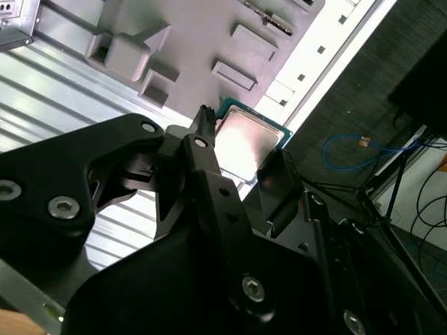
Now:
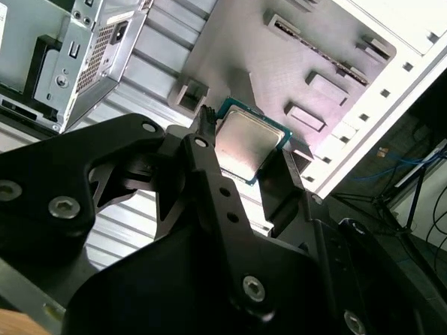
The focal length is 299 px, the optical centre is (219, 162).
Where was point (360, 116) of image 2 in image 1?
[298, 77]
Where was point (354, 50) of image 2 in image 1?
out of view
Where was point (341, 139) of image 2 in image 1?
[280, 103]
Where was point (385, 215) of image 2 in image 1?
[368, 206]
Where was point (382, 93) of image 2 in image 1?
[318, 50]
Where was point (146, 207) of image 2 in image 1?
hidden
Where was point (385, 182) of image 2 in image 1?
[368, 172]
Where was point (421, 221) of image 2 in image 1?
[404, 213]
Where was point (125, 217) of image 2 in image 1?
hidden
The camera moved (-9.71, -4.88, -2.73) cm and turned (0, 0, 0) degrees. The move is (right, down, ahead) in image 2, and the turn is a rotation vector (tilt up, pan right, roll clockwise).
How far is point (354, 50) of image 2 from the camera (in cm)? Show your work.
In image 1: out of view, so can't triangulate
Estimated depth: about 36.1 cm
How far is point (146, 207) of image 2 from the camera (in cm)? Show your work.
In image 1: hidden, so can't triangulate
Estimated depth: about 49.9 cm
